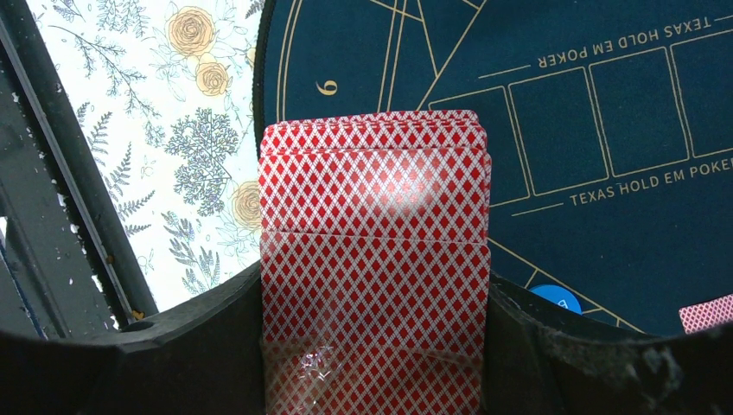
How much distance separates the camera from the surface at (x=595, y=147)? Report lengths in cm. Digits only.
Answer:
28.7
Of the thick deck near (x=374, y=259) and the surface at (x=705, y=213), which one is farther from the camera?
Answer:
surface at (x=705, y=213)
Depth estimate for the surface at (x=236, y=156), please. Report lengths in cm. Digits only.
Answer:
29.8
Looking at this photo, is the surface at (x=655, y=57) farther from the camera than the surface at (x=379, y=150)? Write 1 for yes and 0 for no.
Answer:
1
